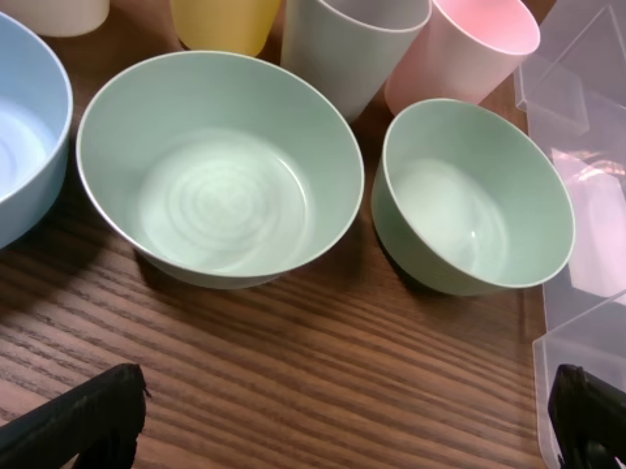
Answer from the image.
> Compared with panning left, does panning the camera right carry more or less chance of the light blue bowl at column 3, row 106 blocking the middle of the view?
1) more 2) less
2
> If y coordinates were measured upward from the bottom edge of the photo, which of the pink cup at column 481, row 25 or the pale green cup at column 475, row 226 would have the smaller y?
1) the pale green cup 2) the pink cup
1
